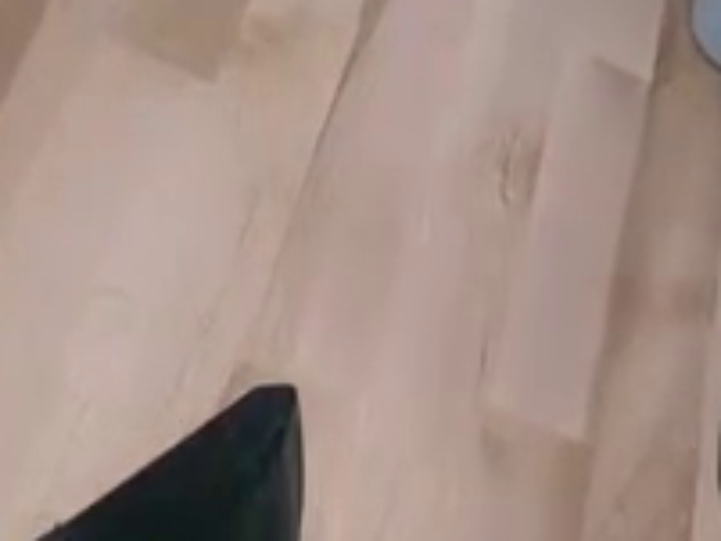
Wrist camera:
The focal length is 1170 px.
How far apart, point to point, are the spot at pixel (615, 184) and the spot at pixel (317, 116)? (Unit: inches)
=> 5.4
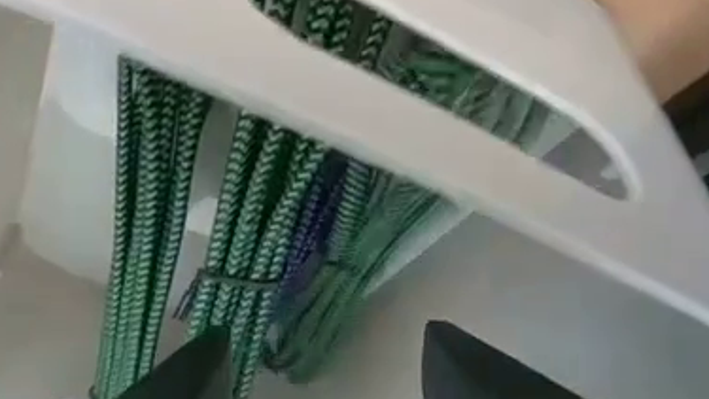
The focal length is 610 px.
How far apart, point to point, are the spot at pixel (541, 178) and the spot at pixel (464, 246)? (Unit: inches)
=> 4.1
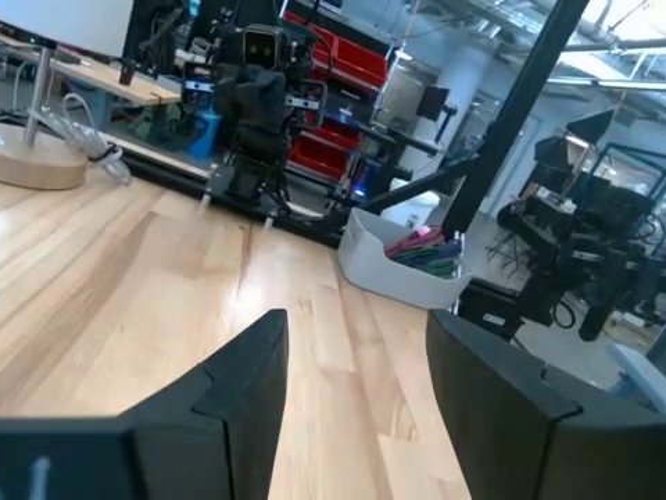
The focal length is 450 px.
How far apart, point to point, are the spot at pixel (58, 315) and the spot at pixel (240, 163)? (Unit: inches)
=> 17.1
